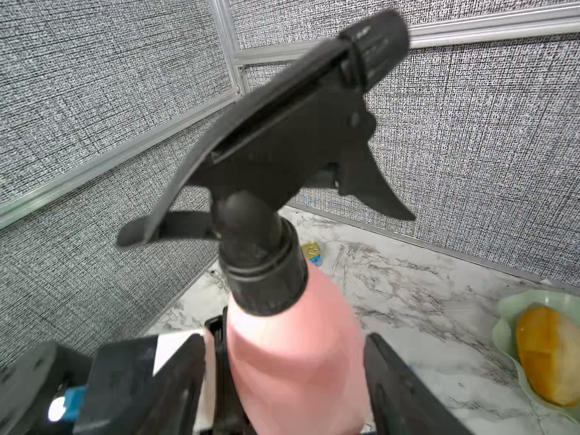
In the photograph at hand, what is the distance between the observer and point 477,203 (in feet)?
1.802

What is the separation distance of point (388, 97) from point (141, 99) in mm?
561

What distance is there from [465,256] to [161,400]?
74.5 centimetres

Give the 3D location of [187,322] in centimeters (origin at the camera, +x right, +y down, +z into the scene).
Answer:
(-27.4, 25.8, 64.8)

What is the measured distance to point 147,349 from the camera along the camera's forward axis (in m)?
0.107

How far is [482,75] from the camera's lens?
1.383 ft

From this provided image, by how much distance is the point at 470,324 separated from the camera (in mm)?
517

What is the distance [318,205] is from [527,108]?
54.7 cm

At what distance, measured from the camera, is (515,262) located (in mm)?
575

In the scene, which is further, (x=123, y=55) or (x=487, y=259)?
(x=487, y=259)

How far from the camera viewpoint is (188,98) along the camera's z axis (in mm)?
640

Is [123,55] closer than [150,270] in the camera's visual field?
Yes

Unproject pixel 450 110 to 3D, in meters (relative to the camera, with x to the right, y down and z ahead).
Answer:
(0.315, -0.197, 0.478)

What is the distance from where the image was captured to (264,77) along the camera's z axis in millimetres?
673

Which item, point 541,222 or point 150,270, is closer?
point 541,222

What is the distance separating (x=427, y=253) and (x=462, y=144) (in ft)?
0.929

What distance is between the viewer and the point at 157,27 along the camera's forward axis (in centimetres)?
54.2
